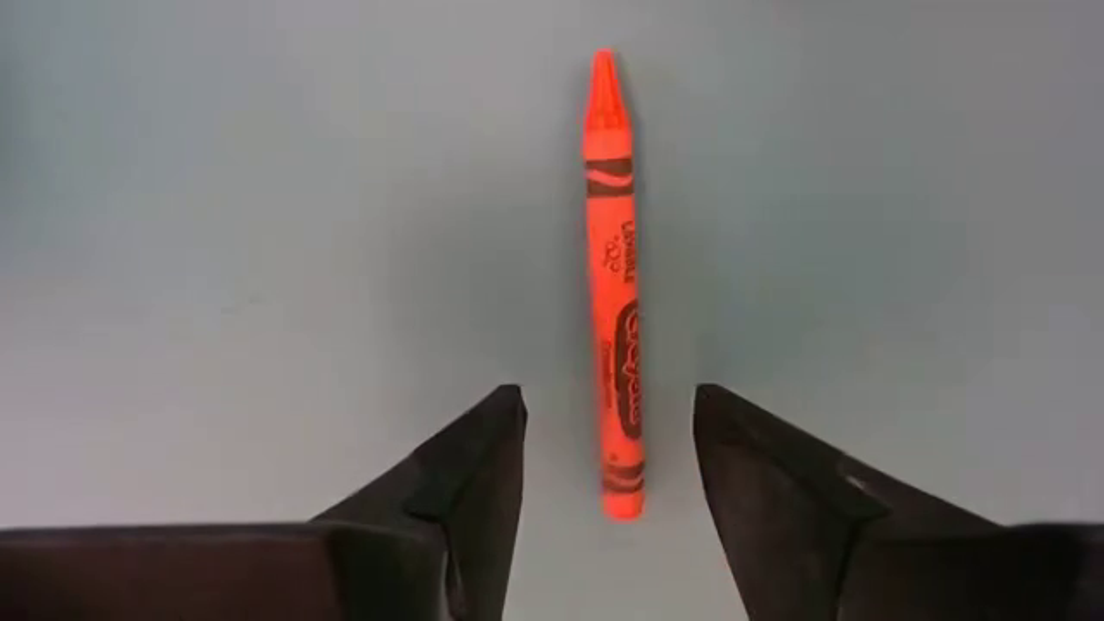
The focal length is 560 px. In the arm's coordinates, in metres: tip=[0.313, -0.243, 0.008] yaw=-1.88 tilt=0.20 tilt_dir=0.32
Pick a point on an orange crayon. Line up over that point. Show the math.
Orange crayon: at (613, 294)
Where the gripper would land: (608, 412)
Error right in the image ≈ 0.000 m
Error up in the image ≈ 0.024 m
Image right, in the arm's axes = (cos(yaw), sin(yaw)) = (cos(-1.88), sin(-1.88)) = (-0.304, -0.953)
Image up, in the arm's axes = (-sin(yaw), cos(yaw)) = (0.953, -0.304)
Move = error right × image right + error up × image up = 0.000 × (-0.304, -0.953) + 0.024 × (0.953, -0.304) = (0.023, -0.007) m
New position = tip + move = (0.313, -0.243) + (0.023, -0.007) = (0.336, -0.250) m
Length of the move = √(0.023² + (-0.007)²) = 0.024 m
Already lined up (within 0.02 m)? 0.024 ≥ 0.02, so no
